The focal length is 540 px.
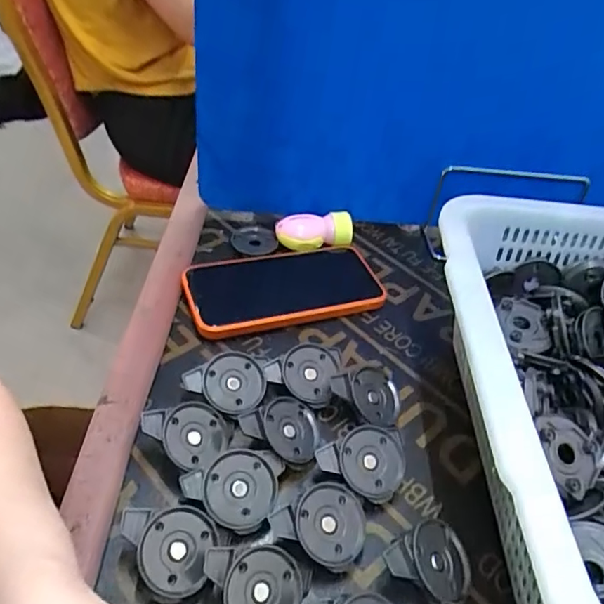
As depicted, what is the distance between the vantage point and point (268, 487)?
12.50 inches

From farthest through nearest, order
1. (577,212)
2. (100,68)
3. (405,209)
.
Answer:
(100,68) → (405,209) → (577,212)

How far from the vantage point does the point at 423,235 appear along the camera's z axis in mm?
560

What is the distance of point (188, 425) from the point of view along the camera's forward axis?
1.102ft

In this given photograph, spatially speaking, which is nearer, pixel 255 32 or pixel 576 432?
pixel 576 432

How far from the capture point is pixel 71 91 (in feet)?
3.86

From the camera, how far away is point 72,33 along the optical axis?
1.06 meters

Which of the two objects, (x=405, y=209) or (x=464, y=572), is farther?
(x=405, y=209)

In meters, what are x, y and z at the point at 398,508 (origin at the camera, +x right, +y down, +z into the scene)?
(0.060, 0.129, 0.336)

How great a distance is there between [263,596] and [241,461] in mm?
73

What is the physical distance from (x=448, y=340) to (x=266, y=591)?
0.25 meters

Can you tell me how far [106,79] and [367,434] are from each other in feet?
3.34

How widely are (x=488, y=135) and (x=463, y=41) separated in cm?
18.2

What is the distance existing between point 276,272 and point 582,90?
0.876ft

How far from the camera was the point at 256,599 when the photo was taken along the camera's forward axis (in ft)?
0.89

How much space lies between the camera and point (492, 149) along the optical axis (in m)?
0.43

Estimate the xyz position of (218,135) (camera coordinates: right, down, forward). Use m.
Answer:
(-0.085, -0.170, 0.553)

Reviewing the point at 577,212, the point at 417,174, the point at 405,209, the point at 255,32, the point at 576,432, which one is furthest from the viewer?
the point at 405,209

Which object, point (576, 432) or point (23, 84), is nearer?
point (576, 432)

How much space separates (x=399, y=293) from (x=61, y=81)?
3.142 feet

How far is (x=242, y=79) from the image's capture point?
438mm

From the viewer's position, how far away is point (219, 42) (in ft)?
1.39

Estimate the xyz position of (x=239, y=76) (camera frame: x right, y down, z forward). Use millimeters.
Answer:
(-51, -184, 442)
